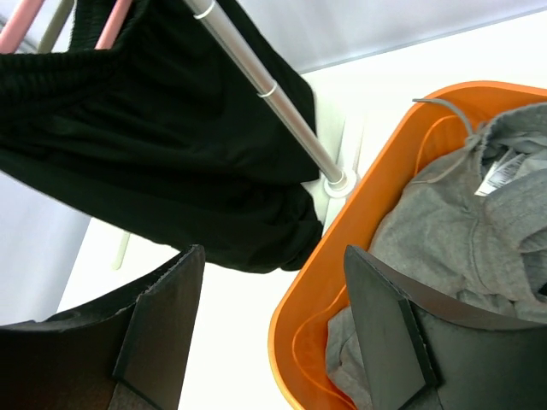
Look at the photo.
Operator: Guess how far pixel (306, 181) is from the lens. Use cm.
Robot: about 57.1 centimetres
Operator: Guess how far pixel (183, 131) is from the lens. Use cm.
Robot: about 38.9 centimetres
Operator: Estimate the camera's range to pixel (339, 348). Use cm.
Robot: about 41.8 centimetres
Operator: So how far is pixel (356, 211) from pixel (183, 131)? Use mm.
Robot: about 220 millimetres
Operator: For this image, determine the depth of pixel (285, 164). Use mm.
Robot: about 530 millimetres
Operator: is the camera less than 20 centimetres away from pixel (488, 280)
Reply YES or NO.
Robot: NO
